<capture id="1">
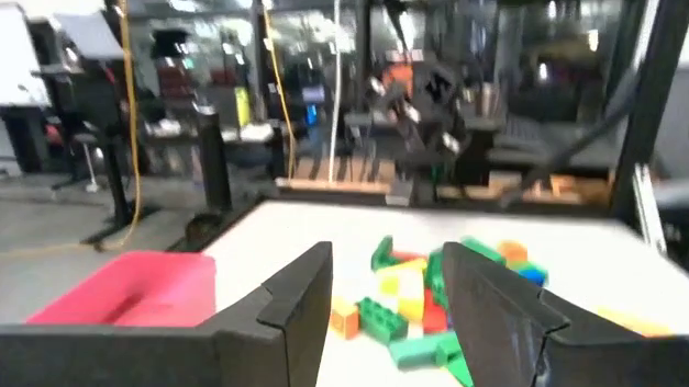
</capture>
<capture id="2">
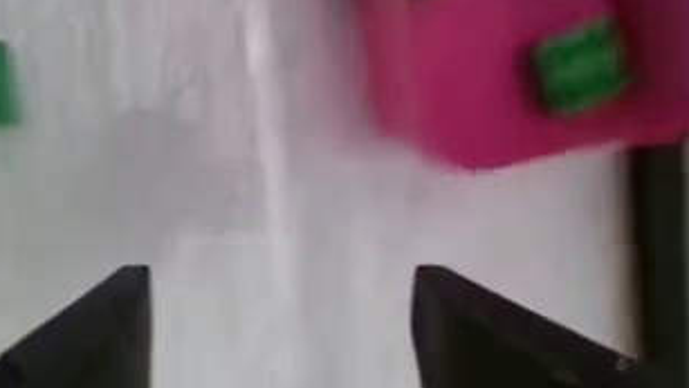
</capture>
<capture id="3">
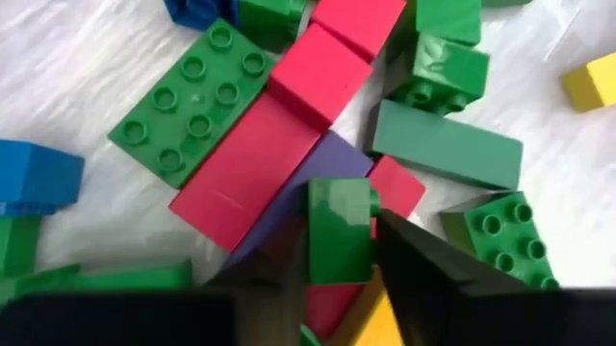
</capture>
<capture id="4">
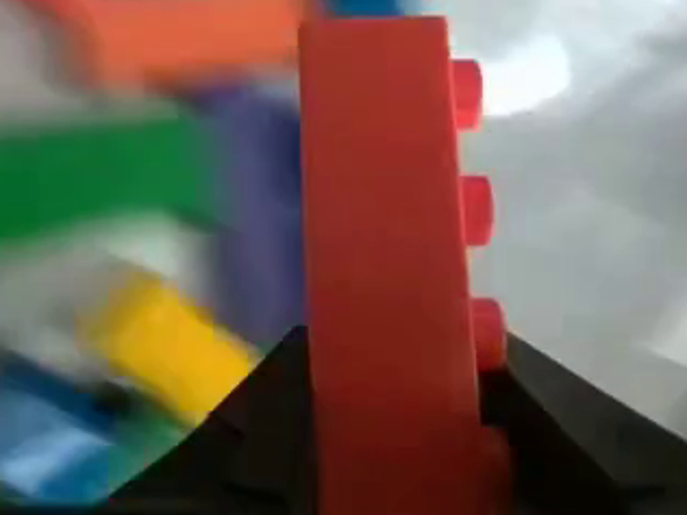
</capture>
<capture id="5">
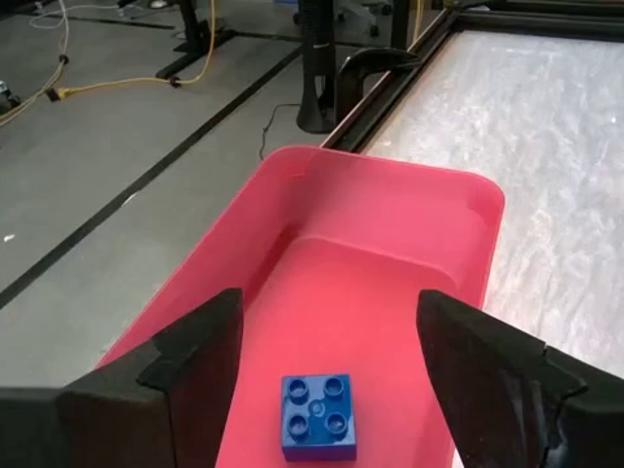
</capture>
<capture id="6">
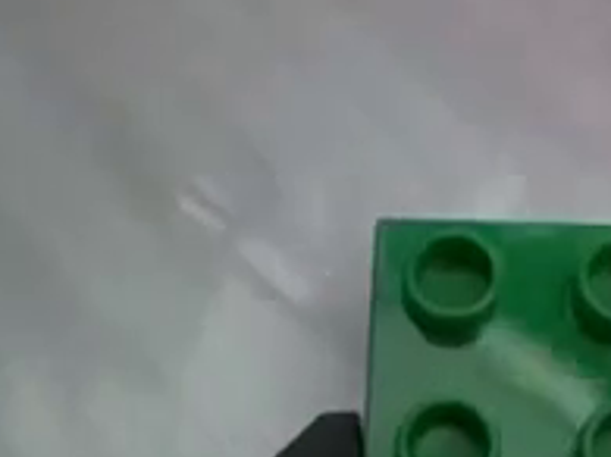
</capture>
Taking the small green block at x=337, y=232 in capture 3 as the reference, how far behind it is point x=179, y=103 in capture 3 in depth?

About 2 cm.

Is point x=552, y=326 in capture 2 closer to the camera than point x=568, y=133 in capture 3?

Yes.

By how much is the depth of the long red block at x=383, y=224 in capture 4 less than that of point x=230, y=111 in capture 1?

218 cm.

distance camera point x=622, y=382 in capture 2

About 8 cm.

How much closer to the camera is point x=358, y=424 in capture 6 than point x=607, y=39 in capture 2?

22 cm.

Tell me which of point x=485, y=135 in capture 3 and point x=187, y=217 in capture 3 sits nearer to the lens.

Point x=187, y=217 in capture 3.

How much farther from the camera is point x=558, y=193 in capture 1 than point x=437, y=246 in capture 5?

51 cm.

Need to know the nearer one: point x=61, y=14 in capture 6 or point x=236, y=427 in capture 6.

Point x=236, y=427 in capture 6.

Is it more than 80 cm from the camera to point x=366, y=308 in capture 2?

No.

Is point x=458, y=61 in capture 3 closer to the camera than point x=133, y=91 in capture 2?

Yes.

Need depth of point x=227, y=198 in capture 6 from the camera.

About 13 cm.

